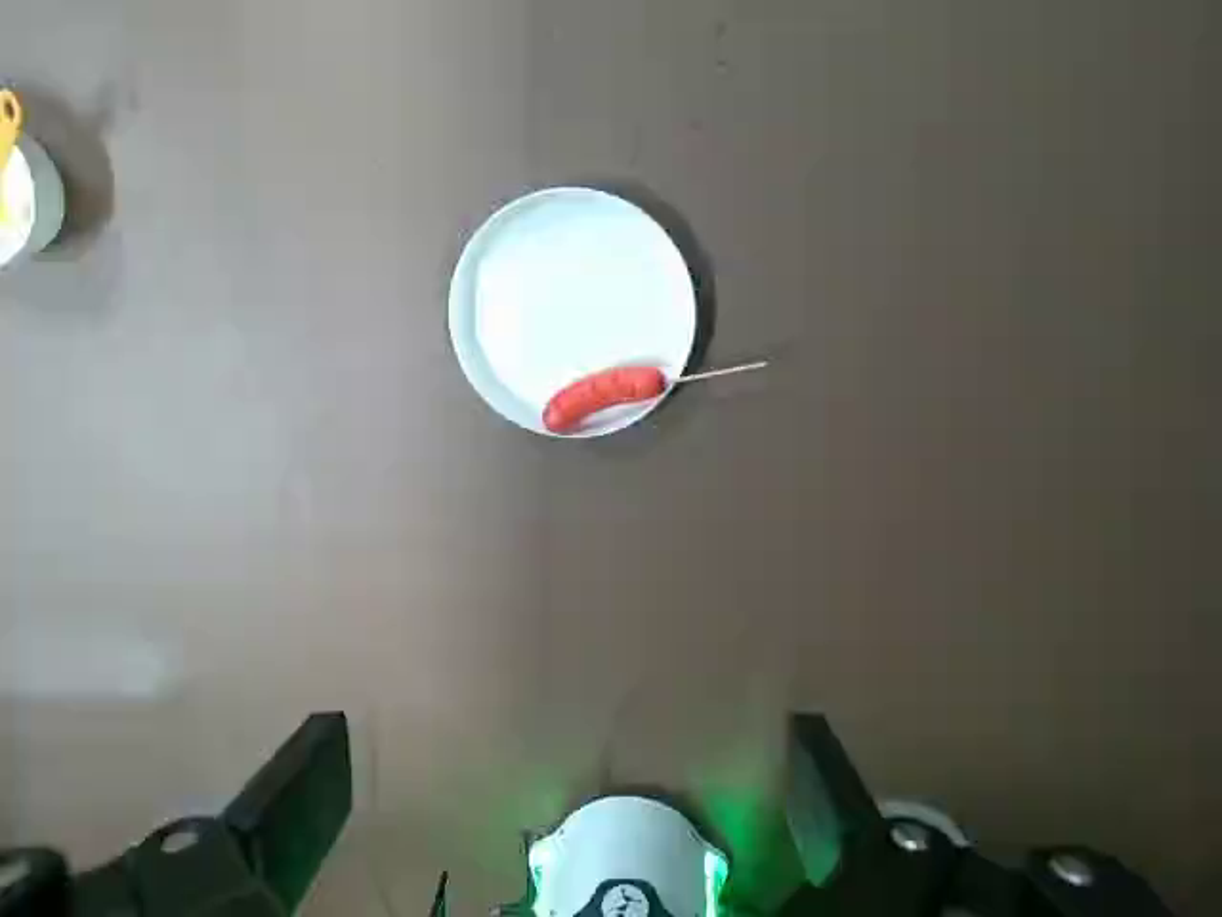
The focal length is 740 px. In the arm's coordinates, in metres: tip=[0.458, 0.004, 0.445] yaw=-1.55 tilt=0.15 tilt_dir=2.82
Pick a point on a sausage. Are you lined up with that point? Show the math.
Sausage: pixel (631, 383)
Where the gripper would land: (632, 392)
Offset right in the picture ~ -0.001 m
Offset up in the picture ~ 0.007 m
Picture right, in the arm's axes = (cos(yaw), sin(yaw)) = (cos(-1.55), sin(-1.55)) = (0.021, -1.000)
Picture up, in the arm's axes = (-sin(yaw), cos(yaw)) = (1.000, 0.021)
Move = offset right * picture right + offset up * picture up = -0.001 * (0.021, -1.000) + 0.007 * (1.000, 0.021) = (0.007, 0.001) m
New position = tip + move = (0.458, 0.004) + (0.007, 0.001) = (0.465, 0.005) m
Distance to move = sqrt(0.007**2 + 0.001**2) = 0.007 m
Lined up (within 0.02 m)? 0.007 < 0.02, so yes
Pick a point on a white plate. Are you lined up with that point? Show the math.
White plate: pixel (569, 287)
Where the gripper would land: (632, 392)
Offset right in the picture ~ -0.047 m
Offset up in the picture ~ 0.076 m
Picture right, in the arm's axes = (cos(yaw), sin(yaw)) = (cos(-1.55), sin(-1.55)) = (0.021, -1.000)
Picture up, in the arm's axes = (-sin(yaw), cos(yaw)) = (1.000, 0.021)
Move = offset right * picture right + offset up * picture up = -0.047 * (0.021, -1.000) + 0.076 * (1.000, 0.021) = (0.075, 0.049) m
New position = tip + move = (0.458, 0.004) + (0.075, 0.049) = (0.533, 0.053) m
Distance to move = sqrt(0.075**2 + 0.049**2) = 0.090 m
Lined up (within 0.02 m)? 0.090 >= 0.02, so no
